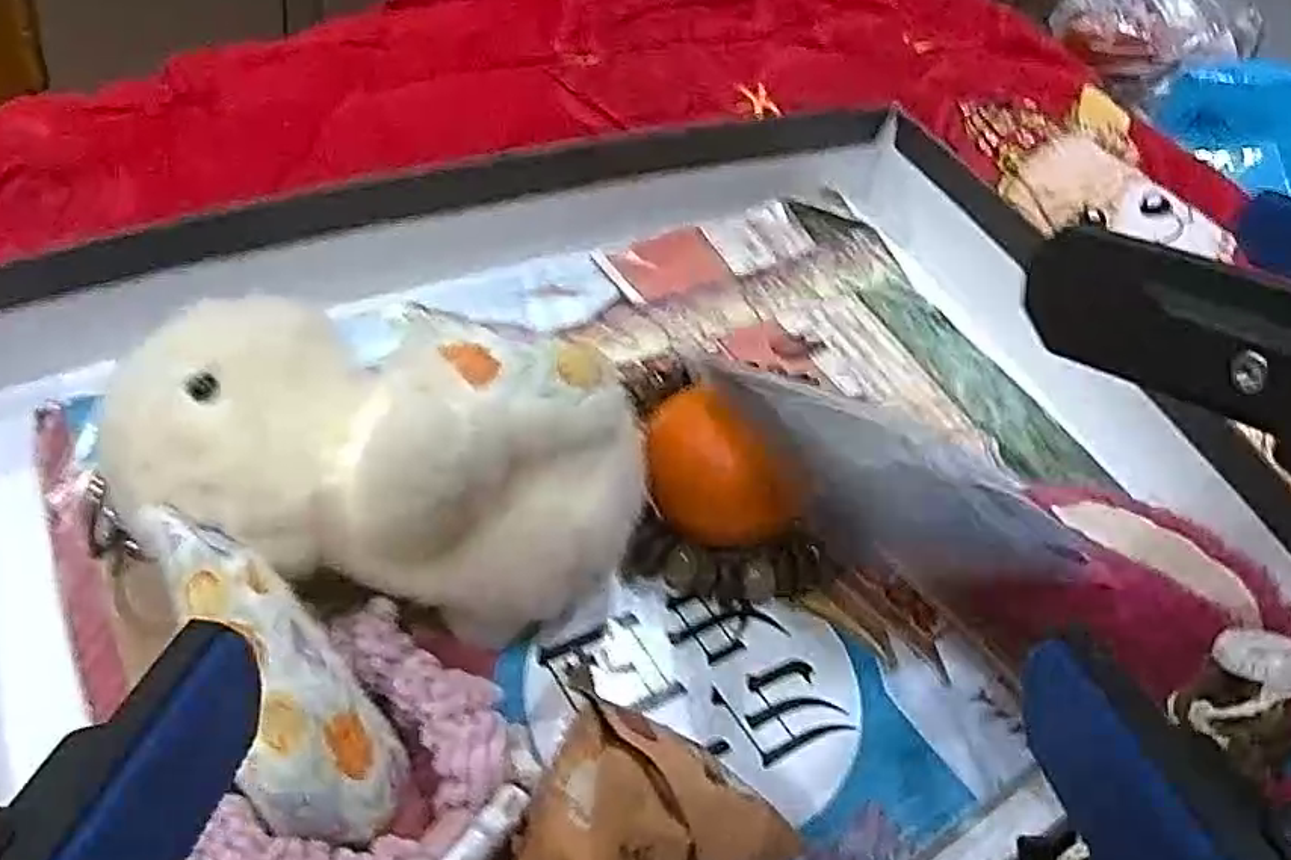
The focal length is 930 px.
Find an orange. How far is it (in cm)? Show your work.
Location: (711, 473)
Endpoints: (650, 410), (773, 541)
Span in the image = √((773 − 650)² + (541 − 410)²) = 180 px
Physical span ≈ 3.9 cm
Depth = focal length × physical span ÷ span in the image = 930 × 3.9 ÷ 180 = 20.1 cm
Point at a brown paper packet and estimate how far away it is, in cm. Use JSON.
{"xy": [643, 836], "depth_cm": 12.5}
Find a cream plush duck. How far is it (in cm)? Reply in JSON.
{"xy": [356, 443], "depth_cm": 15.0}
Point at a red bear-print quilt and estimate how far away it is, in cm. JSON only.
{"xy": [356, 95], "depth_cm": 33.2}
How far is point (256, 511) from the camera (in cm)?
14.9
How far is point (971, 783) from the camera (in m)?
0.173
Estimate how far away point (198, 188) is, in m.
0.281
